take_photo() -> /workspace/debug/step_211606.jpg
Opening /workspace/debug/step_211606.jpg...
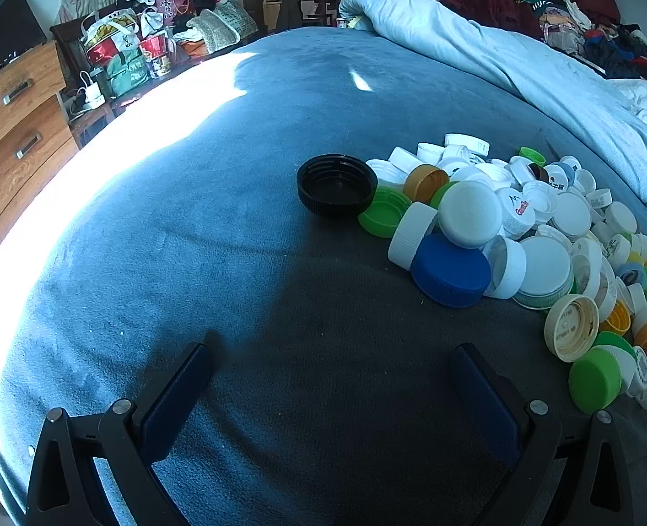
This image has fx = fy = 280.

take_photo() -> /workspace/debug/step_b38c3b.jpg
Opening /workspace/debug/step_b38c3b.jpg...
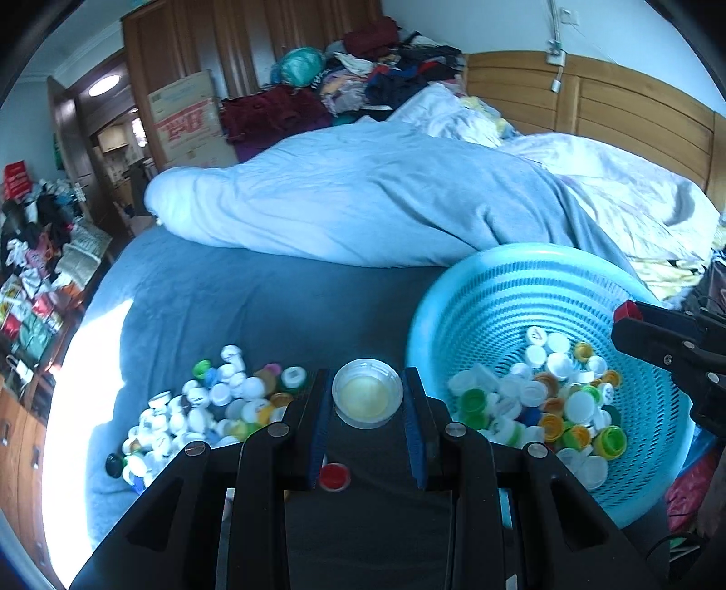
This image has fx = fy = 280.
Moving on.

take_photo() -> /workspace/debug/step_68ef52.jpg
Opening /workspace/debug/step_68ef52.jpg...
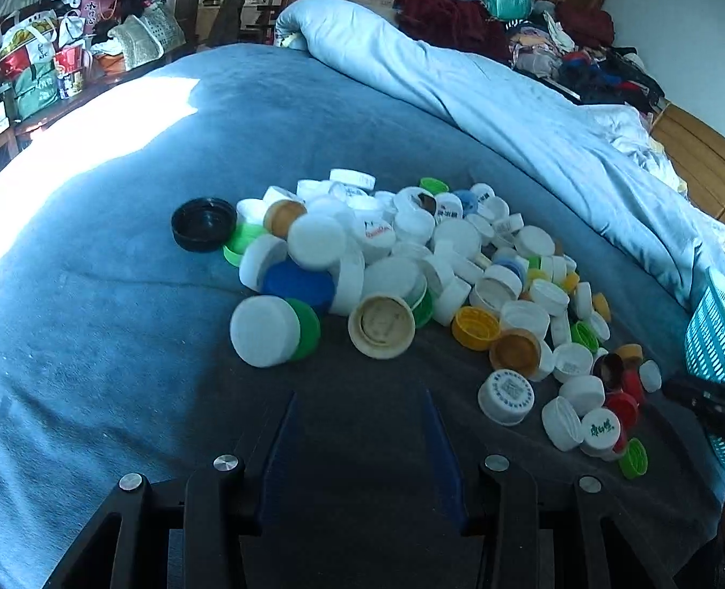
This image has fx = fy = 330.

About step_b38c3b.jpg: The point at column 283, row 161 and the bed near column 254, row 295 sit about 68.3 cm from each other.
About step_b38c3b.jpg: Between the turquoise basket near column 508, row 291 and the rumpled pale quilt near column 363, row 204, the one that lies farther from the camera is the rumpled pale quilt.
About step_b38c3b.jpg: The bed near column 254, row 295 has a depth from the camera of 52.1 cm.
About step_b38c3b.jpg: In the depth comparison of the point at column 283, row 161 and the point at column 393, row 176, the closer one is the point at column 393, row 176.
